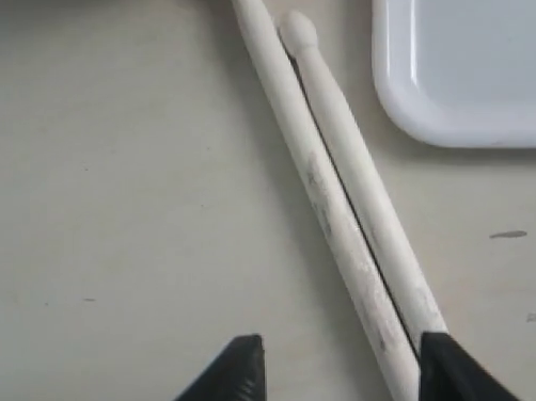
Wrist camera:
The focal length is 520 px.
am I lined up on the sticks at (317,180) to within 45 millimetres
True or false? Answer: True
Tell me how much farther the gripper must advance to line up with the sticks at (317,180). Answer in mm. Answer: 97 millimetres
